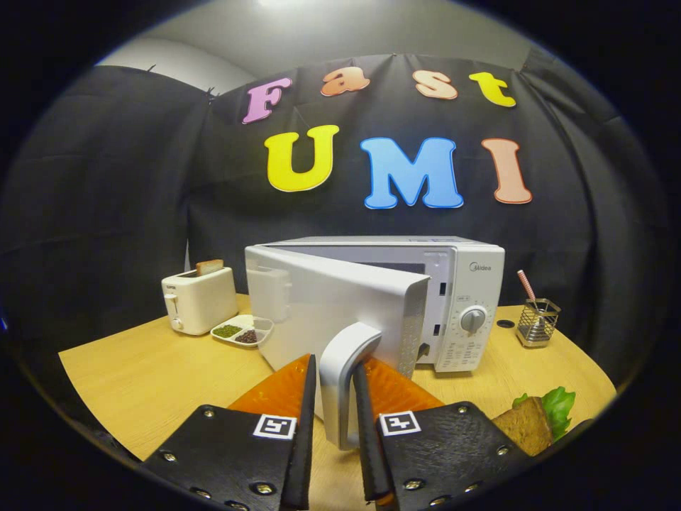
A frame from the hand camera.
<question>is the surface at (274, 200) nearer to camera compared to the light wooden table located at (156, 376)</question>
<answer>No.</answer>
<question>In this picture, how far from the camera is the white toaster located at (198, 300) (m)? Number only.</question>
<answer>0.479</answer>
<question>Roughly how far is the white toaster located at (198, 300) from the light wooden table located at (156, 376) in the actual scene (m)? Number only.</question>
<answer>0.250</answer>
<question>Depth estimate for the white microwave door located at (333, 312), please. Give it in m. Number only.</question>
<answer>0.161</answer>
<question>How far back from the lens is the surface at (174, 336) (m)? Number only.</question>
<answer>0.452</answer>
